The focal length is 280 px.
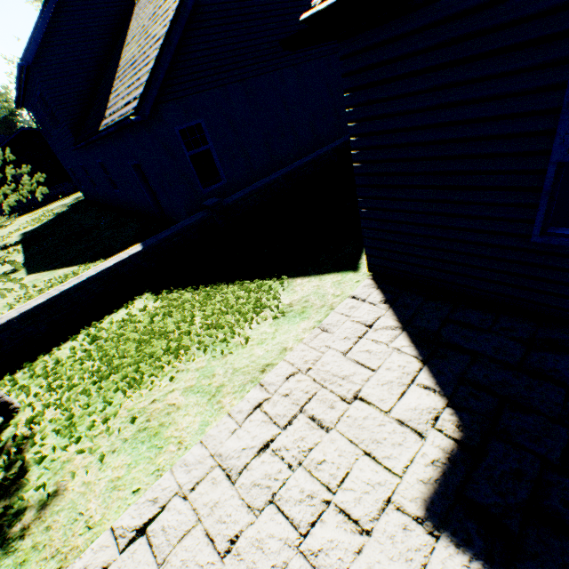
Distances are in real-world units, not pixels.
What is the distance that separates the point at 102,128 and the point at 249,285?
891cm

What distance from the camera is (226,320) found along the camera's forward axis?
15.9ft

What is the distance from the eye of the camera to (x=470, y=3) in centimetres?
234

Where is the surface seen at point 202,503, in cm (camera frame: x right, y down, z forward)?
(-78, 208, 271)

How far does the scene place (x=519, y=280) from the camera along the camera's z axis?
3271mm

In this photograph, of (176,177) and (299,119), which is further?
(299,119)

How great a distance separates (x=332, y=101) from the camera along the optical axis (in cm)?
1245

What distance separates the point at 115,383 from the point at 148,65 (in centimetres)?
830

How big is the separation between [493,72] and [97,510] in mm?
5610

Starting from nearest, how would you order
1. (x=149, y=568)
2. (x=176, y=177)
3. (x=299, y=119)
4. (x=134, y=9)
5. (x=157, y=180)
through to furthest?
(x=149, y=568)
(x=176, y=177)
(x=157, y=180)
(x=299, y=119)
(x=134, y=9)

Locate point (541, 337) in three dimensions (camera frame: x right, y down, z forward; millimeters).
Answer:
(2831, 582, 3129)

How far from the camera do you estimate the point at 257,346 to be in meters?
4.21

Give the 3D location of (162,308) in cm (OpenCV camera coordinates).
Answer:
(-251, 48, 584)

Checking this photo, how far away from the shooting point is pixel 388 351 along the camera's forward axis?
3518 millimetres

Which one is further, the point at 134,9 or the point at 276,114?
the point at 134,9

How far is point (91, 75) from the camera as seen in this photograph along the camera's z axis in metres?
14.4

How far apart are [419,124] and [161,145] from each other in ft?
25.4

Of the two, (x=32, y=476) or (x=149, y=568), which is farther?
(x=32, y=476)

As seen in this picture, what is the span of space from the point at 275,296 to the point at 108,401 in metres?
2.93

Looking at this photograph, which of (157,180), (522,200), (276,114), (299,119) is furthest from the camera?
(299,119)

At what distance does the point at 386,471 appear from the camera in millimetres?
2514

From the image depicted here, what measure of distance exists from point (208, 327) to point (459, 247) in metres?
3.88

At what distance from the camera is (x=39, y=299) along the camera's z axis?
5.85 metres
